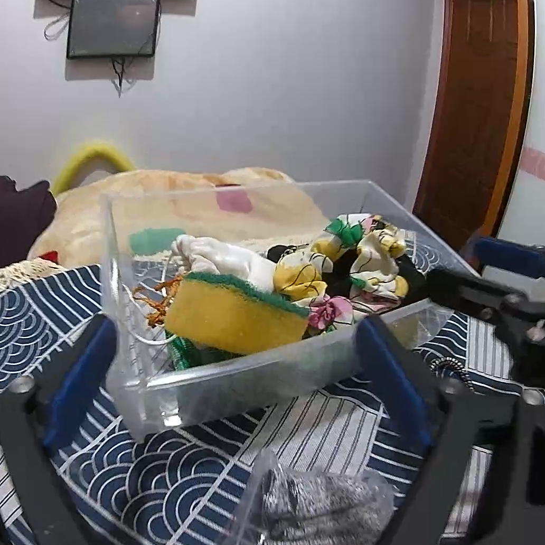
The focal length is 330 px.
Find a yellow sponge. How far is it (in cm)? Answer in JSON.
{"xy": [220, 311], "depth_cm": 13.1}
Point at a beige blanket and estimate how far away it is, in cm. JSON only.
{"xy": [282, 211], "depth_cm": 29.5}
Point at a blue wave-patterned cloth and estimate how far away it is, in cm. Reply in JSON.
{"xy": [161, 499], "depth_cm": 12.9}
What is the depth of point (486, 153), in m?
1.539
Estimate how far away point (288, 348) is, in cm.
14.2
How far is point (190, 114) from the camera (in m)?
1.493
